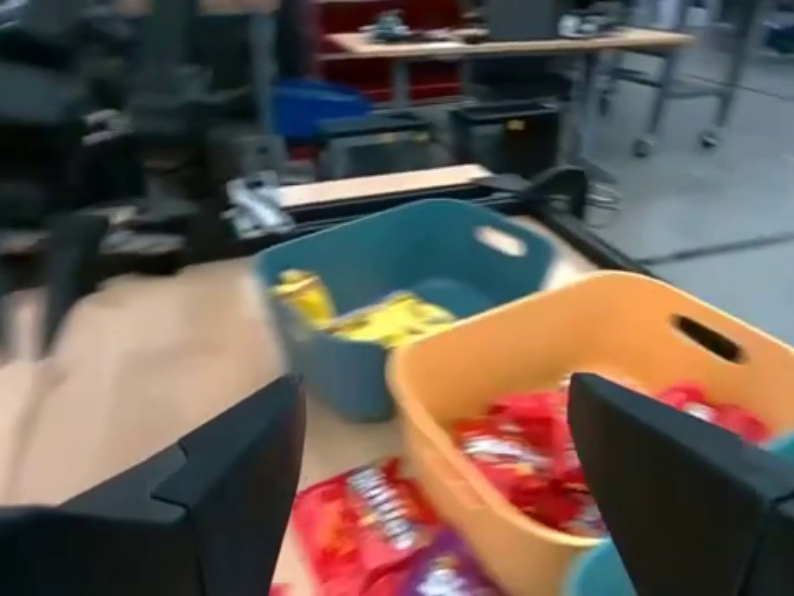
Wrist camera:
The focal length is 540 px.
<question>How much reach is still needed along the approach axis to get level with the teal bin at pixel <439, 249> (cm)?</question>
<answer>37.5 centimeters</answer>
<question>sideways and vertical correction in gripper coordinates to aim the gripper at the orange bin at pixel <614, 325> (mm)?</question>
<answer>right by 145 millimeters, then down by 92 millimeters</answer>
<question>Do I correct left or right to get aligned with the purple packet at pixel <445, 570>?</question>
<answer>right</answer>
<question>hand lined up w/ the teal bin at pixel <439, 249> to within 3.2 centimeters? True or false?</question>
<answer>false</answer>
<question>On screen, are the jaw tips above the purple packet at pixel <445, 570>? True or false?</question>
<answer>true</answer>
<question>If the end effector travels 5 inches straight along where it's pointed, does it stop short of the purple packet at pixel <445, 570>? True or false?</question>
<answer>false</answer>
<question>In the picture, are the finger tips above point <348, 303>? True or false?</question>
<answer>false</answer>
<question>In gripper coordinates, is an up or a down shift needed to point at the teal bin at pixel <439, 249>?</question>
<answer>down</answer>
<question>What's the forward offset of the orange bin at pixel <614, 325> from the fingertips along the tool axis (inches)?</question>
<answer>9.8 inches</answer>
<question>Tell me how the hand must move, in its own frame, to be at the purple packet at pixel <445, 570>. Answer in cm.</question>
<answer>right by 1.6 centimeters, then down by 15.2 centimeters, then forward by 9.8 centimeters</answer>
